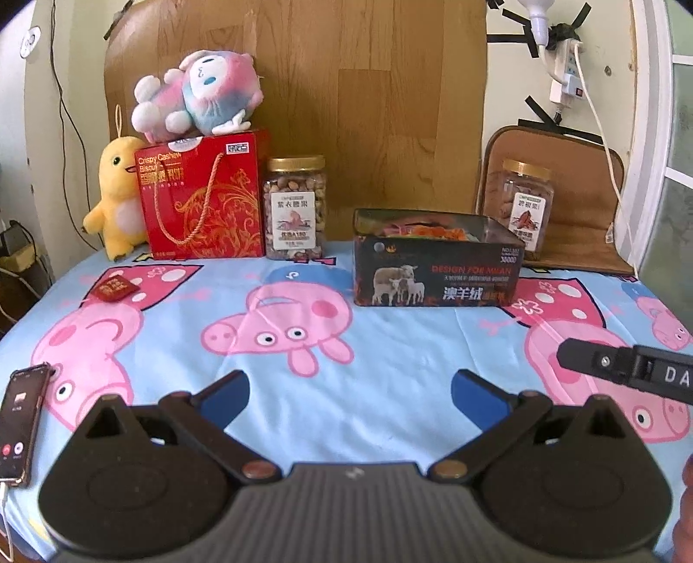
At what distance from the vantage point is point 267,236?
0.463 m

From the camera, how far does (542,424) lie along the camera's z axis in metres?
0.077

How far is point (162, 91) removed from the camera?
0.357 m

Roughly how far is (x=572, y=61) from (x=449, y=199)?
0.392m

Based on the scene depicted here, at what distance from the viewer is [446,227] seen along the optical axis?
446mm

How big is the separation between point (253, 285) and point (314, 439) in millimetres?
238

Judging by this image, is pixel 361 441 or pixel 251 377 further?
pixel 251 377

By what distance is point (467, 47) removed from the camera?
41.3 centimetres

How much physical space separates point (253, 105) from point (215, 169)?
0.370 feet

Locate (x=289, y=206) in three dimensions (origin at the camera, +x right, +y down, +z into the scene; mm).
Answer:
(-90, -127, 435)

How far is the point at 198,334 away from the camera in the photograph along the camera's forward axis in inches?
12.17

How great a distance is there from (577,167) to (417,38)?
0.397m

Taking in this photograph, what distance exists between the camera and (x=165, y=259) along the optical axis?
47.6cm

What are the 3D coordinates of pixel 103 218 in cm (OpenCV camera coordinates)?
(-44.0, -13.8, 42.8)

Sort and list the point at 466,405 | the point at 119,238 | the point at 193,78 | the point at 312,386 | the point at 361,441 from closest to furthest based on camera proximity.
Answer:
the point at 466,405 → the point at 361,441 → the point at 312,386 → the point at 193,78 → the point at 119,238

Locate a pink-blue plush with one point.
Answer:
[197, 98]

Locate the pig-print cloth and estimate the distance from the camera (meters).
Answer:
[390, 360], 0.290 meters

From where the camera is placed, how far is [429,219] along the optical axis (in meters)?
0.446

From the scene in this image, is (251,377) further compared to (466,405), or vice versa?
(251,377)
